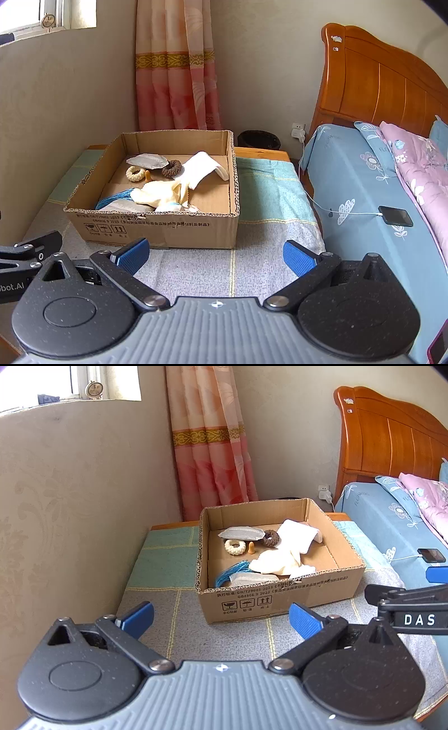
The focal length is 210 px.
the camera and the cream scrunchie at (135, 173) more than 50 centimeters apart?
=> no
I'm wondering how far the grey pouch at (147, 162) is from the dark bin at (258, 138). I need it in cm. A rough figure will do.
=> 100 centimeters
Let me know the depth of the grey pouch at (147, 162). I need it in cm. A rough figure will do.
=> 40 centimeters
